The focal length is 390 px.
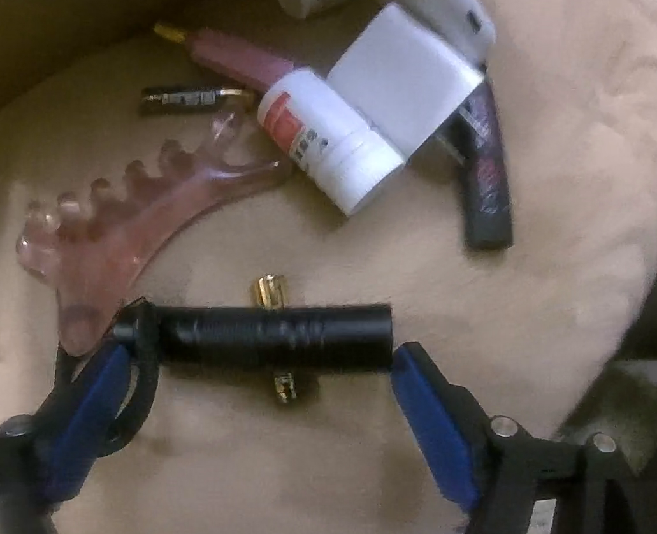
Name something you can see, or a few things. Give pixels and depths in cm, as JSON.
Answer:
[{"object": "black bar", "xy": [485, 180], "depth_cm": 12.9}, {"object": "tan bedspread", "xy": [584, 187], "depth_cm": 15.1}, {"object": "white charger plug", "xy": [405, 85], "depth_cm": 11.1}, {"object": "pink comb", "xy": [137, 218], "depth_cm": 11.9}, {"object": "white tube", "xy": [329, 142], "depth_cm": 11.0}]

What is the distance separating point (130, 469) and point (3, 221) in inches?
4.09

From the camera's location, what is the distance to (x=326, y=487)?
0.413 feet

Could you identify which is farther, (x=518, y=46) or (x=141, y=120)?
(x=518, y=46)

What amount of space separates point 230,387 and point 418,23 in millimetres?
134

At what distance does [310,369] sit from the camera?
10.8 cm

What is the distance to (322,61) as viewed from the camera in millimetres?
134

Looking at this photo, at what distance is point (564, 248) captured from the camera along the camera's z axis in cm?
14.7

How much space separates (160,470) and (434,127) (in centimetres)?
14.5

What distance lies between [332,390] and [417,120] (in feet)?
0.30

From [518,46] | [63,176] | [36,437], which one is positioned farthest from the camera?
[518,46]

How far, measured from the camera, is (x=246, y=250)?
0.13 metres

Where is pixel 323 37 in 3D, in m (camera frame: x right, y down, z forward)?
(0.001, -0.089, 0.135)

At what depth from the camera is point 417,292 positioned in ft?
0.44

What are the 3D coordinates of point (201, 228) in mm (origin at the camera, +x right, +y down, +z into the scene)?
(-41, -12, 123)

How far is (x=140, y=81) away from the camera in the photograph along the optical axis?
12.1 cm

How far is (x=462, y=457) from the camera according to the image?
0.237ft

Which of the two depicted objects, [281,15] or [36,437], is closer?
[36,437]
